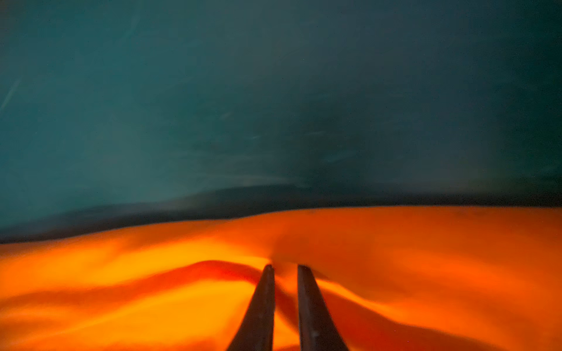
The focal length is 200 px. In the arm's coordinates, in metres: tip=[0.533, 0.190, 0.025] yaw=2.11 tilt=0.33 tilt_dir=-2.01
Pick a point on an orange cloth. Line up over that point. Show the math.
Orange cloth: at (152, 289)
Where the gripper would land: (279, 276)
Gap right in the picture ≈ -0.073 m
Gap up in the picture ≈ -0.016 m
Picture right, in the arm's axes = (cos(yaw), sin(yaw)) = (cos(2.11), sin(2.11)) = (-0.513, 0.858)
Picture up, in the arm's axes = (-sin(yaw), cos(yaw)) = (-0.858, -0.513)
Move = gap right × picture right + gap up × picture up = -0.073 × (-0.513, 0.858) + (-0.016) × (-0.858, -0.513) = (0.051, -0.054) m
Target = tip + move = (0.533, 0.190) + (0.051, -0.054) = (0.584, 0.136) m
Distance to move = √(0.051² + (-0.054)²) = 0.074 m
Lined up before moving (within 0.02 m)? 0.074 ≥ 0.02, so no
